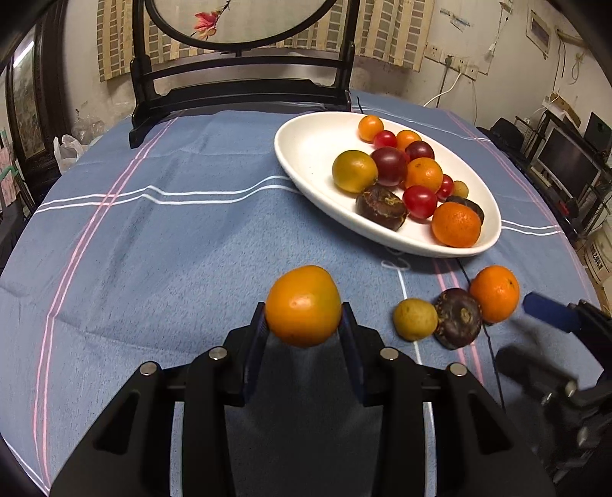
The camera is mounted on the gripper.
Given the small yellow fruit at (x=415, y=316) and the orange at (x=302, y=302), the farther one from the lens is the small yellow fruit.
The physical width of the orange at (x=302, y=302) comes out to 3.5 centimeters.
